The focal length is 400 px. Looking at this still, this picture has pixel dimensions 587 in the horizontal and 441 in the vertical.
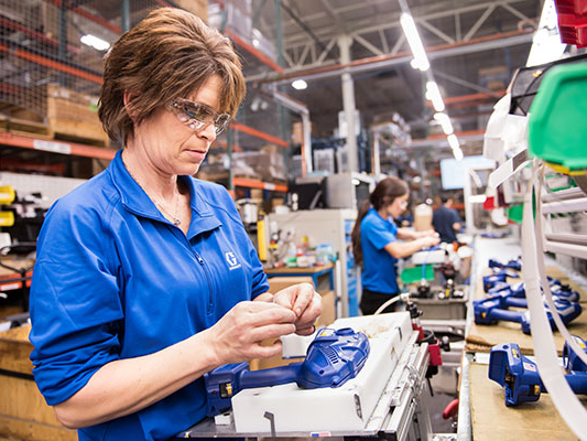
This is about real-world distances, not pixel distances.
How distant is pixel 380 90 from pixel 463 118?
86.3 inches

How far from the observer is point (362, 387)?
2.38ft

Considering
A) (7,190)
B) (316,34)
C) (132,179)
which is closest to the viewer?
(132,179)

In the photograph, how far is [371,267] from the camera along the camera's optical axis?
3067 mm

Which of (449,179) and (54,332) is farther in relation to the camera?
(449,179)

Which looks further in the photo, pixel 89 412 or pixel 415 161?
pixel 415 161

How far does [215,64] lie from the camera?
94 centimetres

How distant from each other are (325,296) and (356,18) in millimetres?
6115

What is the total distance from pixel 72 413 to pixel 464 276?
465 cm

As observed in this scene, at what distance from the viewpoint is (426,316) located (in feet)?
9.20

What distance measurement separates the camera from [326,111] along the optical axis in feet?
39.1

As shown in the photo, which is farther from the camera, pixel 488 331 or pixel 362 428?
pixel 488 331

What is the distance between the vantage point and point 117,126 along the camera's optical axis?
0.95 meters

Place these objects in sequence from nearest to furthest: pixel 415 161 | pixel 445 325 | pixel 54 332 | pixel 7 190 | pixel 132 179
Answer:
pixel 54 332
pixel 132 179
pixel 445 325
pixel 7 190
pixel 415 161

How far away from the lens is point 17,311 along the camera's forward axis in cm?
344

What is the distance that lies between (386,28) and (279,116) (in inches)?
135

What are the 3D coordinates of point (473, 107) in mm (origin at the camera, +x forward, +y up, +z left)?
(10864, 3028, -4813)

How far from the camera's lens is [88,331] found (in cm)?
73

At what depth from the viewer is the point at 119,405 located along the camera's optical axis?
2.32ft

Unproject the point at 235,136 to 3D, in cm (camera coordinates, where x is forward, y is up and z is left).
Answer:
(477, 100, 69)

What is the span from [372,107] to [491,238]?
639cm

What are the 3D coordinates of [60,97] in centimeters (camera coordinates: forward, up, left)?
(333, 102, 193)

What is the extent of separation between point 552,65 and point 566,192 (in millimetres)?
816
